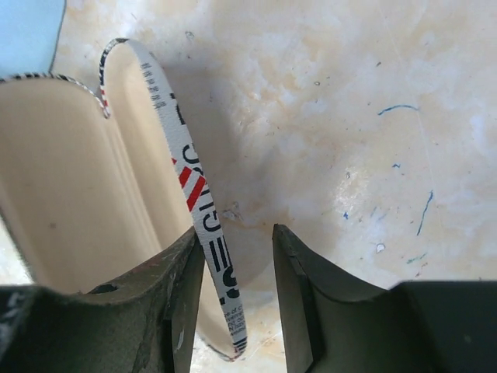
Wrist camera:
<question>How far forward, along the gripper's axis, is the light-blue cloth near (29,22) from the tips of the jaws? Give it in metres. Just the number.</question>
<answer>0.094</answer>
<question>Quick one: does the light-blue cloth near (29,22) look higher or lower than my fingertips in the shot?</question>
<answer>higher</answer>
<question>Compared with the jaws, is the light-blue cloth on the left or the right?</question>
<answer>left</answer>
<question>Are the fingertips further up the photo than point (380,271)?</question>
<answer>yes</answer>
